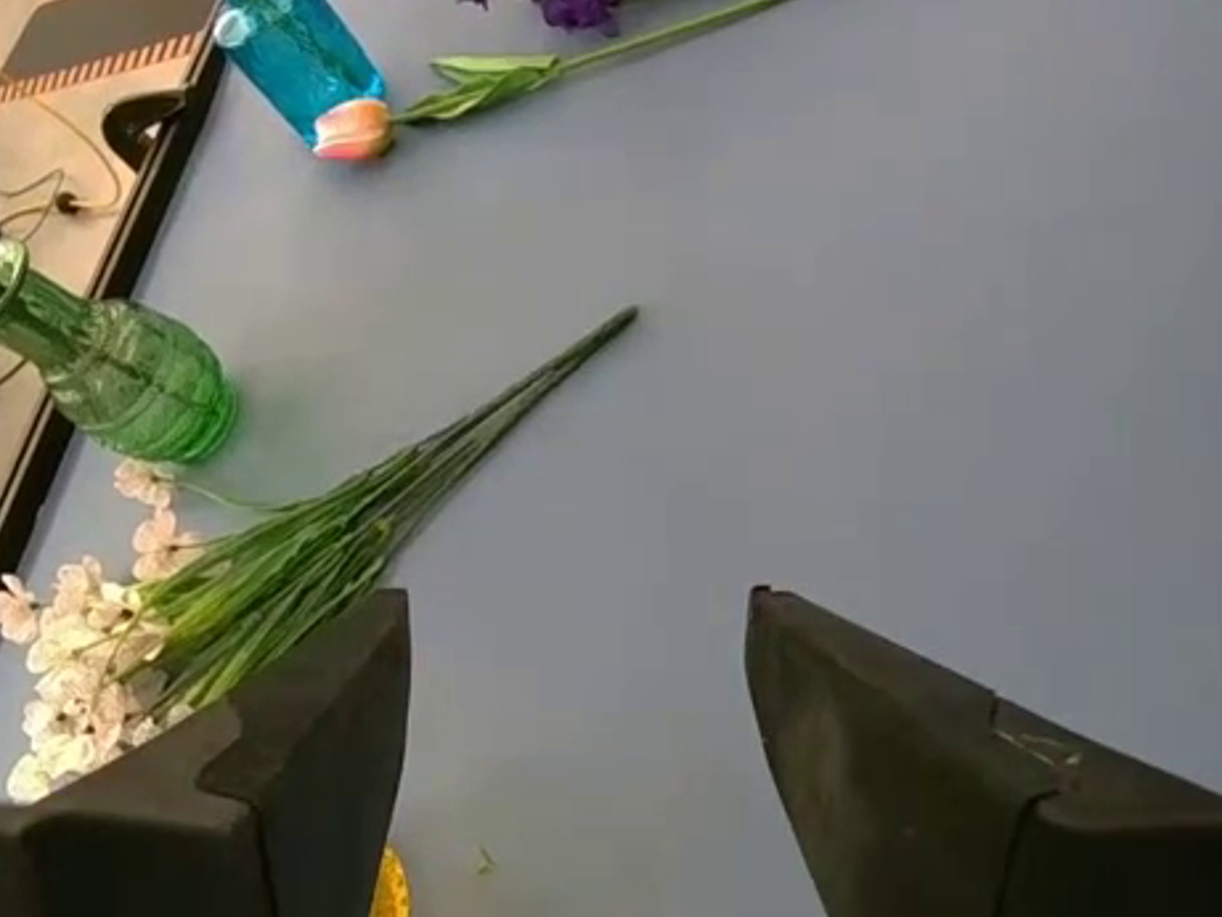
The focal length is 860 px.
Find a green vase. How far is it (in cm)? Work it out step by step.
Position in the image: (133, 375)
Opposite edges: (63, 415), (121, 299)
Apparent size = sqrt((121 - 63)^2 + (415 - 299)^2) = 130 px
Physical size: about 6.3 cm
Distance from the camera = focal length * physical size / apparent size = 860 * 6.3 / 130 = 41.7 cm
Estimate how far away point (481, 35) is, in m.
0.500
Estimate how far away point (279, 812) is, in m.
0.062
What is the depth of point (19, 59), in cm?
317.8
